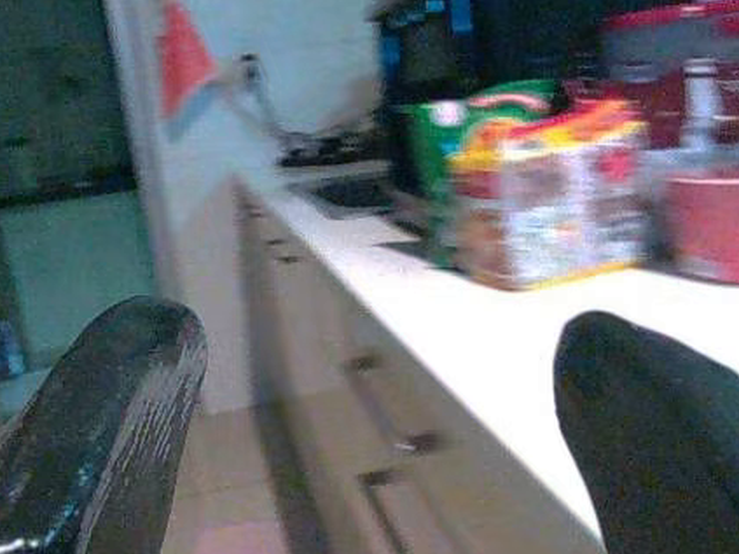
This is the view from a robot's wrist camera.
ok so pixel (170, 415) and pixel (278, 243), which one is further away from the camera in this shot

Pixel (278, 243), I'd say.

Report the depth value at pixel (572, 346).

Approximately 4.0 inches.

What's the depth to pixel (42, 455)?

Approximately 2.5 inches.

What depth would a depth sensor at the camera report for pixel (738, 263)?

Estimated at 21.2 inches.

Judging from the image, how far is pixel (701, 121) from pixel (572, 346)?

22.7 inches or so.

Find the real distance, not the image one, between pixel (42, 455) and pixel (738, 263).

It comes to 22.1 inches.

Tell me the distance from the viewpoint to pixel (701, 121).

I'd estimate 23.8 inches.

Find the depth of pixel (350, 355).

It's about 28.4 inches away.

